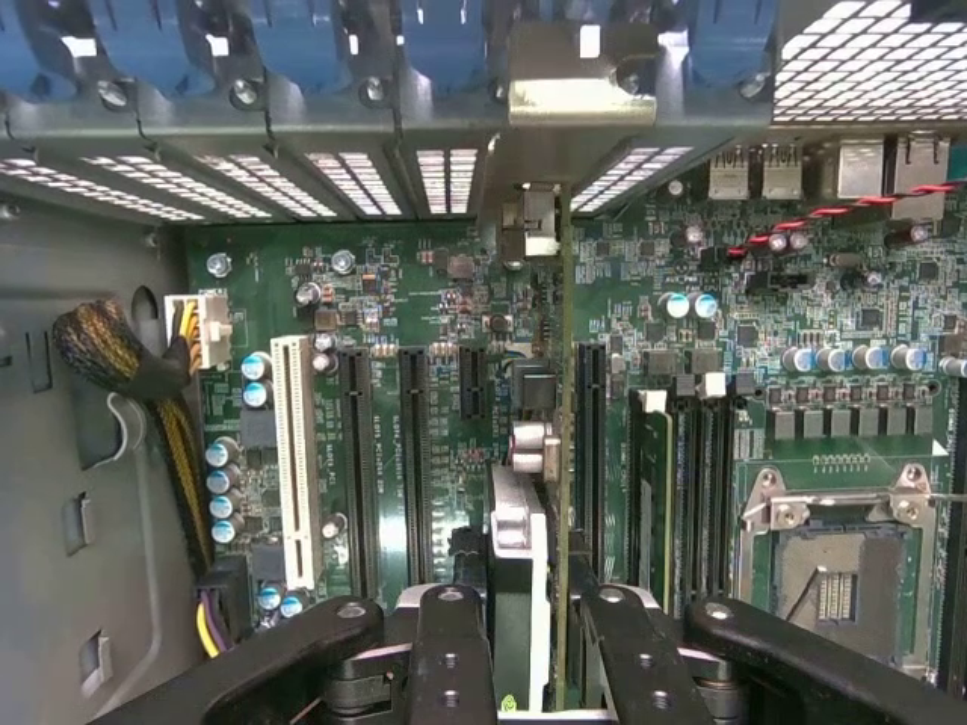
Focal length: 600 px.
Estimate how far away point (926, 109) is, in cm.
16.0
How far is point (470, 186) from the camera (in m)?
0.147
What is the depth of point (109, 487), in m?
0.164
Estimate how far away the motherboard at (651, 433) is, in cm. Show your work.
Real size ≈ 27.3 cm
Endpoints: (204, 429), (953, 437)
Apparent size = √((953 − 204)² + (437 − 429)²) = 749 px
Distance from the camera = focal length × real size ÷ apparent size = 600 × 27.3 ÷ 749 = 21.9 cm
